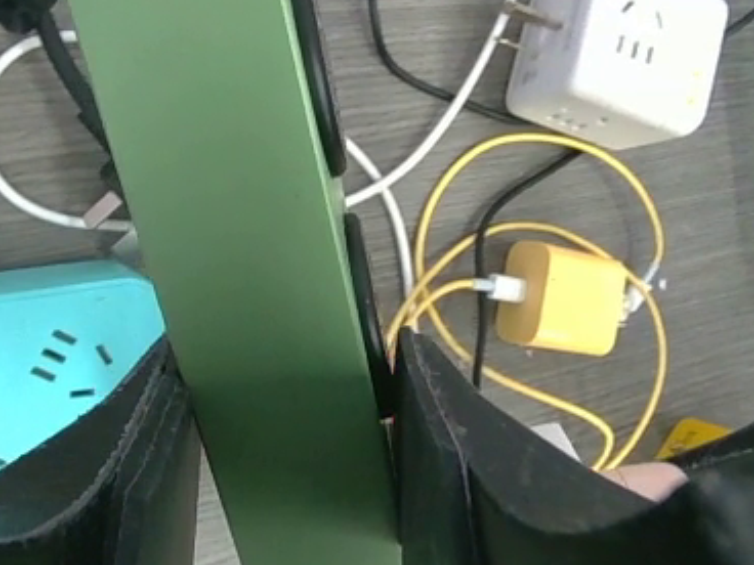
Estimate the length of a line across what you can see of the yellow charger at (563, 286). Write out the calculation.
Physical span: about 4.2 cm
Edges: (554, 351), (570, 248)
Apparent span = sqrt((570 - 554)^2 + (351 - 248)^2) = 104 px
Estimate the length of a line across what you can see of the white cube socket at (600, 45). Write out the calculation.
Physical span: about 7.2 cm
Edges: (531, 22), (713, 83)
Apparent span = sqrt((713 - 531)^2 + (83 - 22)^2) = 192 px
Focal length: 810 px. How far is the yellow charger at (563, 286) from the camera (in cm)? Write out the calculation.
Depth = focal length * physical span / apparent span = 810 * 4.2 / 104 = 32.7 cm
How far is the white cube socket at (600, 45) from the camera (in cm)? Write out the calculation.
Depth = focal length * physical span / apparent span = 810 * 7.2 / 192 = 30.4 cm
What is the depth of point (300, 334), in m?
0.12
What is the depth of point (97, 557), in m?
0.07
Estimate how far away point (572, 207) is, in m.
0.36
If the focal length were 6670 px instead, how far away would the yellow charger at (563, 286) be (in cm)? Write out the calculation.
Depth = focal length * physical span / apparent span = 6670 * 4.2 / 104 = 269.4 cm
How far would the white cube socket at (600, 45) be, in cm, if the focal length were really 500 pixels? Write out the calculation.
Depth = focal length * physical span / apparent span = 500 * 7.2 / 192 = 18.8 cm
